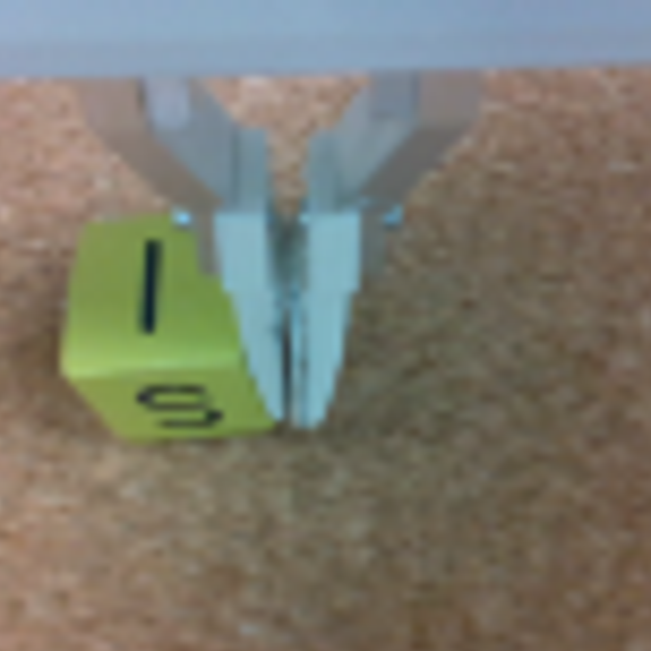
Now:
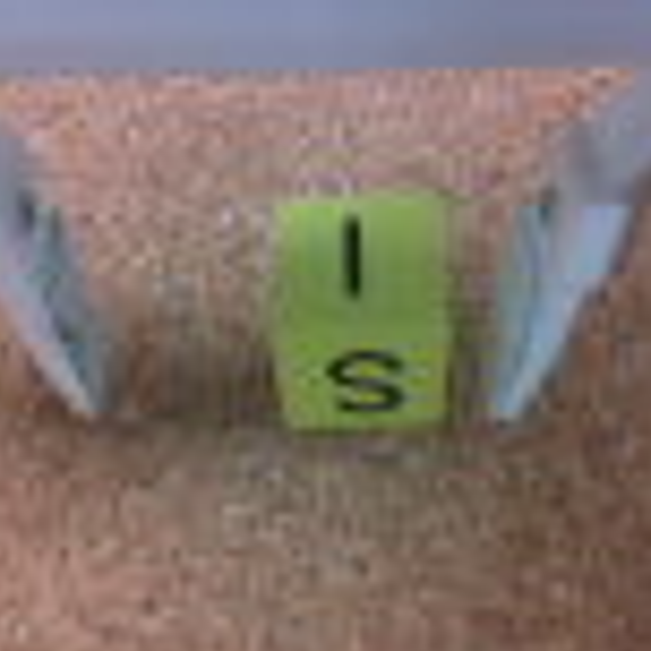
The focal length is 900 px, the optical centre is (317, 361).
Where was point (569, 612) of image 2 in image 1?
[253, 648]
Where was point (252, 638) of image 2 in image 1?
out of view
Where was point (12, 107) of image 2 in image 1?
out of view
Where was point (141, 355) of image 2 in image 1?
out of view
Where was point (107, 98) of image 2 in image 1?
out of view
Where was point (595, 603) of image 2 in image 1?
[276, 639]
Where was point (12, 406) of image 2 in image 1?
out of view
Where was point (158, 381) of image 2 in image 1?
out of view
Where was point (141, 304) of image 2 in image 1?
out of view
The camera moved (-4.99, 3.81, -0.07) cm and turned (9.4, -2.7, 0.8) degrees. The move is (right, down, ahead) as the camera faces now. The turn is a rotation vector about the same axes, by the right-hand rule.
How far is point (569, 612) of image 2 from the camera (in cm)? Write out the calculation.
Match in image 1: (253, 648)
Lens distortion: small
With the camera's turn undone = (253, 648) rotated by (-9.4, 2.7, -0.8) degrees = (298, 821)
Disparity in x = 298 − 569 = -271 px
Pixels from centre = 298 − 317 = -19 px
Depth = (focal length × move right − pixels from centre × move ahead) / disparity = (900 × (-4.99) − (-19) × (-0.07)) / (-271) = (-4491 − 1.33) / (-271) = -4492.33 / (-271) = 16.6 cm
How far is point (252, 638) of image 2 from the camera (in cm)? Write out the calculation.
Match in image 1: out of view, so can't triangulate
Depth ≈ 16.9 cm
